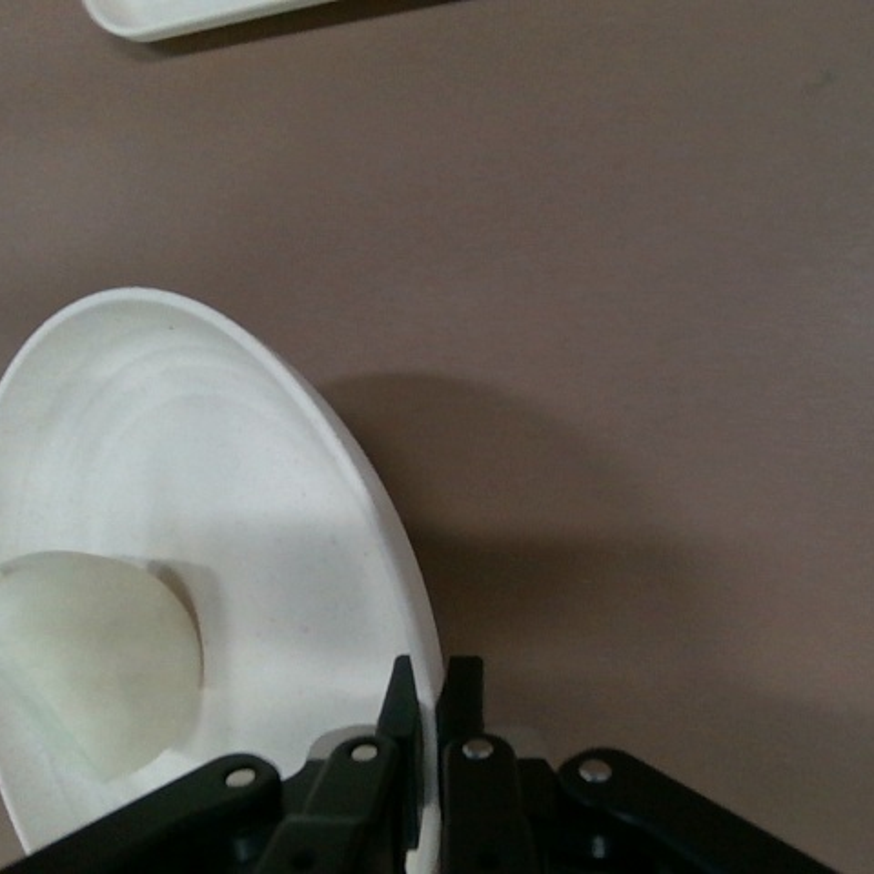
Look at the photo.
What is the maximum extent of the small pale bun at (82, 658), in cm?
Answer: It measures roughly 7 cm.
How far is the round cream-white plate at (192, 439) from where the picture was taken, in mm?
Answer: It's 203 mm away.
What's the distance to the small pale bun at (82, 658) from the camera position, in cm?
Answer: That's 19 cm.
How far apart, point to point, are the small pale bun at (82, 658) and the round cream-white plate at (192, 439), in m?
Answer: About 0.06 m apart.
